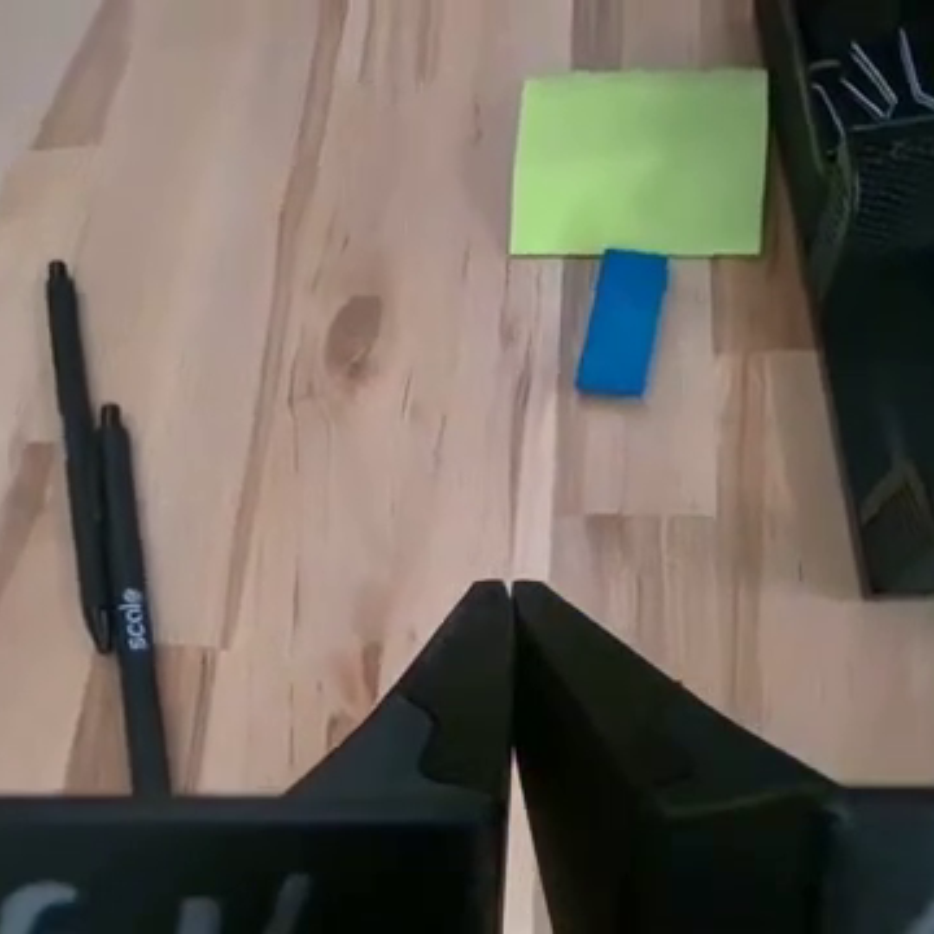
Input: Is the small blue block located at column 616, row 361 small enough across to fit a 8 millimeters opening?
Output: No
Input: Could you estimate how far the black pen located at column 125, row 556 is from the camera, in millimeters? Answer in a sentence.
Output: In this image, the depth of the black pen located at column 125, row 556 is roughly 246 millimeters.
